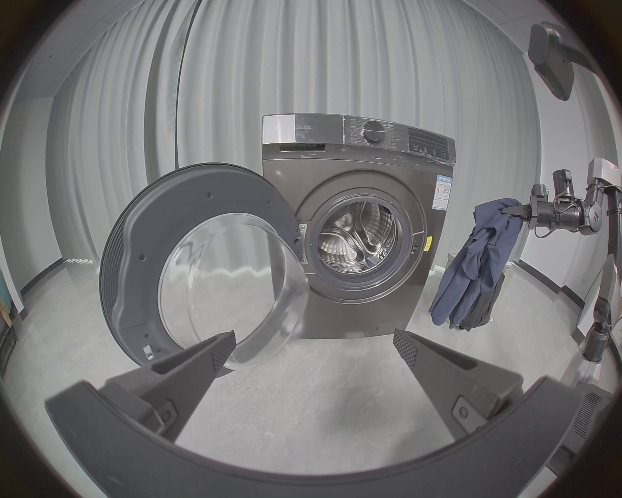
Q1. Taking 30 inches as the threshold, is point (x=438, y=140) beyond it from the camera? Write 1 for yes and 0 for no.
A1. 0

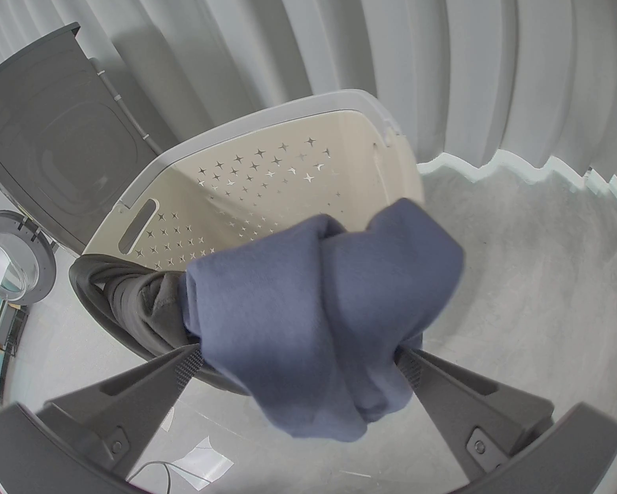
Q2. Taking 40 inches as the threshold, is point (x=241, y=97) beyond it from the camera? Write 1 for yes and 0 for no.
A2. 0

